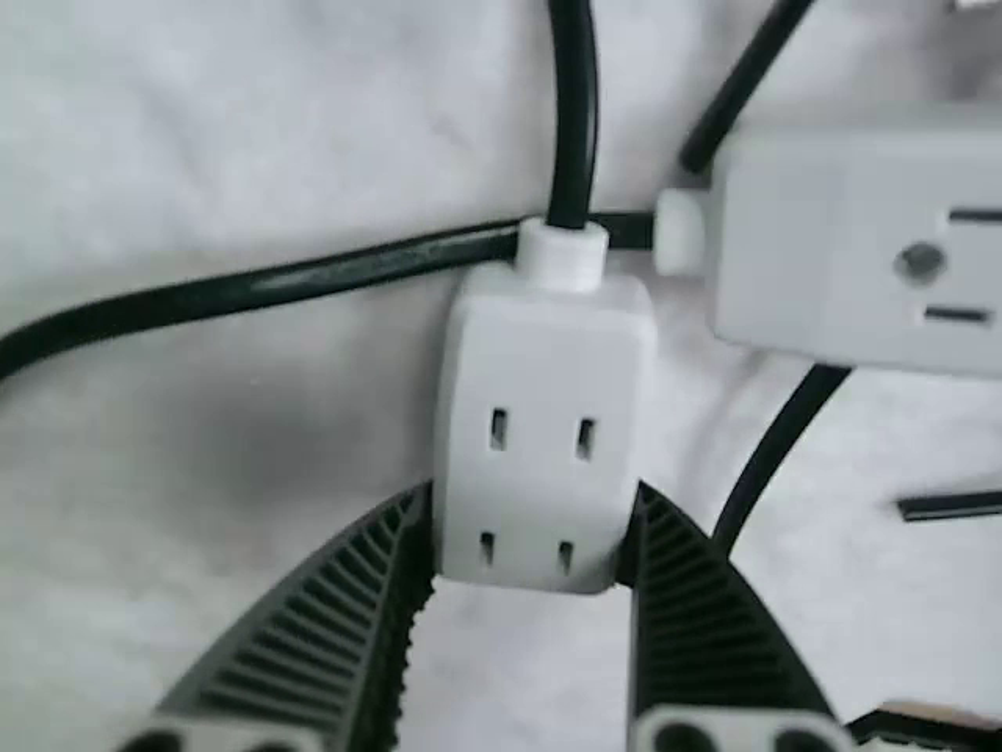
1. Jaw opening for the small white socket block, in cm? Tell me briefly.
My estimate is 3.1 cm.
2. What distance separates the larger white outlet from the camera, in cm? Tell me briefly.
9.0 cm.
